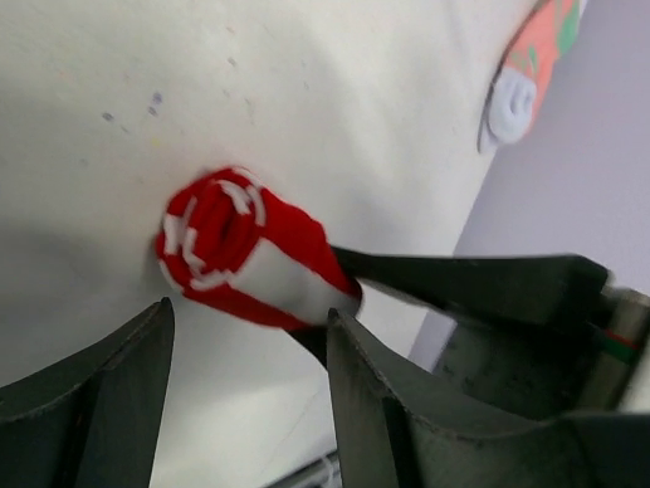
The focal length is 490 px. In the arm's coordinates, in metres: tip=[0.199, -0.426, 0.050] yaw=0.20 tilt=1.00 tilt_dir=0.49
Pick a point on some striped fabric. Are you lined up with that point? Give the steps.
Striped fabric: at (247, 254)
Where the gripper would land, going straight down: (229, 306)
Offset right in the image ≈ 0.001 m
Offset up in the image ≈ 0.021 m
Image right, in the arm's axes = (cos(yaw), sin(yaw)) = (cos(0.20), sin(0.20)) = (0.980, 0.199)
Image up, in the arm's axes = (-sin(yaw), cos(yaw)) = (-0.199, 0.980)
Move = offset right · image right + offset up · image up = 0.001 · (0.980, 0.199) + 0.021 · (-0.199, 0.980) = (-0.003, 0.021) m
Goal = tip + move = (0.199, -0.426) + (-0.003, 0.021) = (0.196, -0.405) m
Distance to move = √((-0.003)² + 0.021²) = 0.021 m
Lined up (within 0.02 m)? 0.021 ≥ 0.02, so no
